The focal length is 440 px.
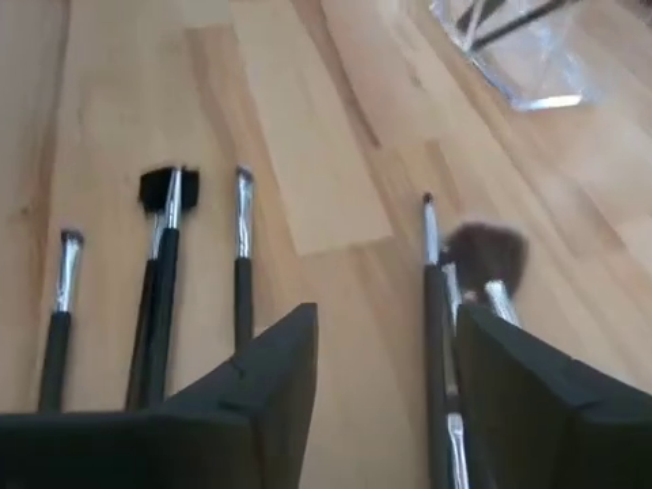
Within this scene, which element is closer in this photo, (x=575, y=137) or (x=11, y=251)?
(x=11, y=251)

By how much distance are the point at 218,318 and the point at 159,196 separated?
0.06 m

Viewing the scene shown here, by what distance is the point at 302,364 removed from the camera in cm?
8.3

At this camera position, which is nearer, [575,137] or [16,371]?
[16,371]

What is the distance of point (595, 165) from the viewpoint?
20.9cm

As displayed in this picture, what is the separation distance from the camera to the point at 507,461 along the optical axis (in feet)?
0.26

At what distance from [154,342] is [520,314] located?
0.13 meters

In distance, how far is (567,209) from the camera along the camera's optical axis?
193 millimetres

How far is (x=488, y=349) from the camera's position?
0.282ft

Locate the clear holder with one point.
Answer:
[535,49]

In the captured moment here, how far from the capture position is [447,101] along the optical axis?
0.763ft

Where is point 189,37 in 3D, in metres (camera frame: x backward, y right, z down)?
(-0.257, -0.078, -0.119)

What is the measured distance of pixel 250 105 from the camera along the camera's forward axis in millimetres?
225

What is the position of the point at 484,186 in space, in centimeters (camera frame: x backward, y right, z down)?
(-19.9, 7.3, -2.7)

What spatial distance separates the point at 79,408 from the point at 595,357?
0.18 metres

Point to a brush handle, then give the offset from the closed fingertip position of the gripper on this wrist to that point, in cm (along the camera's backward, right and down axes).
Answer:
[433, 313], offset (-5.2, 2.3, 0.6)

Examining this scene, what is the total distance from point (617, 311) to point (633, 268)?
2.5 centimetres

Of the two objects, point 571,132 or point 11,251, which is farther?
point 571,132

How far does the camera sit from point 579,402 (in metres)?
0.06
